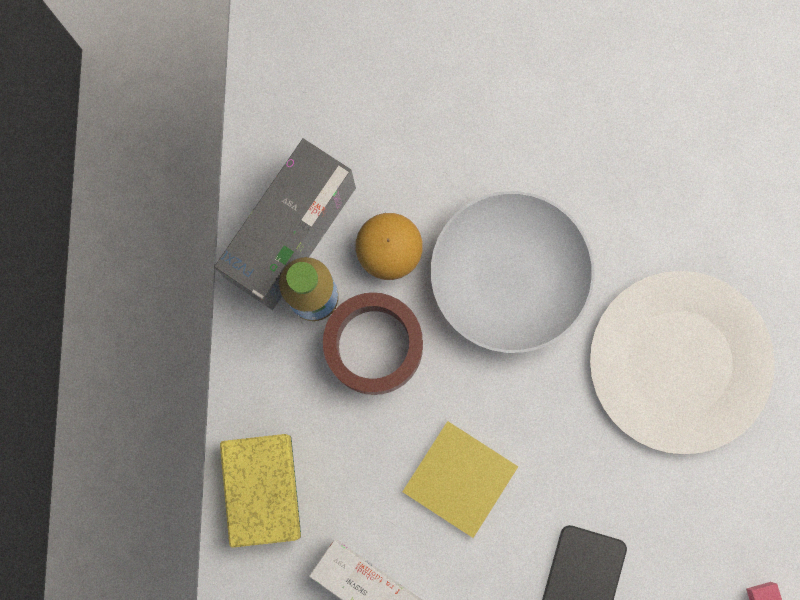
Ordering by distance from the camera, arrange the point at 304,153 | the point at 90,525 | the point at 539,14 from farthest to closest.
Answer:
the point at 90,525, the point at 539,14, the point at 304,153

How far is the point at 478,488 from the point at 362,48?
49.7 centimetres

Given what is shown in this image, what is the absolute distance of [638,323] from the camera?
58.05 inches

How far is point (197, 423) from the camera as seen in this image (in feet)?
7.143

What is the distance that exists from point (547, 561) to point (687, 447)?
0.189 metres

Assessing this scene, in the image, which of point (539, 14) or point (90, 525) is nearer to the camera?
point (539, 14)

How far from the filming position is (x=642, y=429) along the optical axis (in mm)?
1454

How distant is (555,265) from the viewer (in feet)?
4.866

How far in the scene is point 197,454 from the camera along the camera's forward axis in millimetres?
2171

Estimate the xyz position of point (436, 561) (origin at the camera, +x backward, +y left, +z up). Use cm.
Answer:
(-145.2, -3.8, -27.5)

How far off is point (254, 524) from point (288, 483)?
0.054m

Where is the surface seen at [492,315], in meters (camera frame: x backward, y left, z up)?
(-1.480, -0.099, -0.017)

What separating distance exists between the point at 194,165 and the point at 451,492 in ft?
3.165

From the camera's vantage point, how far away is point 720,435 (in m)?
1.451

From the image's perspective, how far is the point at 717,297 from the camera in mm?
1471

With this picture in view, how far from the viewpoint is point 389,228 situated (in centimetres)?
143.4
